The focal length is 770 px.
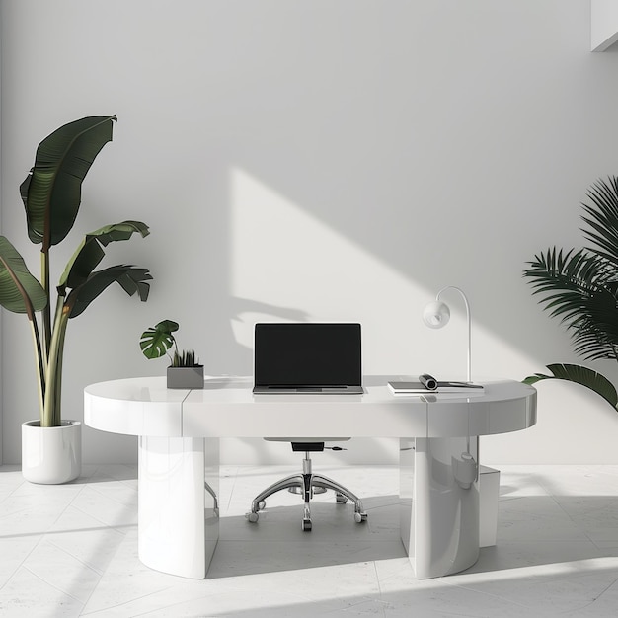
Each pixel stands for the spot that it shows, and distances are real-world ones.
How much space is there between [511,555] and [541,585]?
348 mm

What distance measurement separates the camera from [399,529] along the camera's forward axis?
3561mm

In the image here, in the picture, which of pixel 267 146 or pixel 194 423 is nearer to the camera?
pixel 194 423

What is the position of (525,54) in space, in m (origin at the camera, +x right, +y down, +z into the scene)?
(1.37, -1.61, 4.89)

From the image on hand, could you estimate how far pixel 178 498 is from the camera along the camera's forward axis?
2.91 m

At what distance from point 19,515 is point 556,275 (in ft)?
10.7

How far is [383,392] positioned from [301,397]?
1.26 feet

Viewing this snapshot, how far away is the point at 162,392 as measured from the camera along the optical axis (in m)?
3.11

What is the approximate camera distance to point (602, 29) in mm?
4699

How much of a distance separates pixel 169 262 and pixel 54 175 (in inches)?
36.7

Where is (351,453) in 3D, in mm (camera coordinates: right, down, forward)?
(277, 932, 4973)

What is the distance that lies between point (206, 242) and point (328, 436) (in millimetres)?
2438

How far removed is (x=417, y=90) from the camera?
4.91 metres

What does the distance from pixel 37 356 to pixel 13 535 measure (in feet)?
4.12

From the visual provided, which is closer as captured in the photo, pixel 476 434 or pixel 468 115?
pixel 476 434

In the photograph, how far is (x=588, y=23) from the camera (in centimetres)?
488

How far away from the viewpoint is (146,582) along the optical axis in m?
2.91

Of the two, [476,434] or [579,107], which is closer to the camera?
[476,434]

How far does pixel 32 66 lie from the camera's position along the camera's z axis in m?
4.89

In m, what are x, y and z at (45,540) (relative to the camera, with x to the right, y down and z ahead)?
(-1.17, 1.03, 3.44)

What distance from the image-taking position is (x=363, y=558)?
3211mm
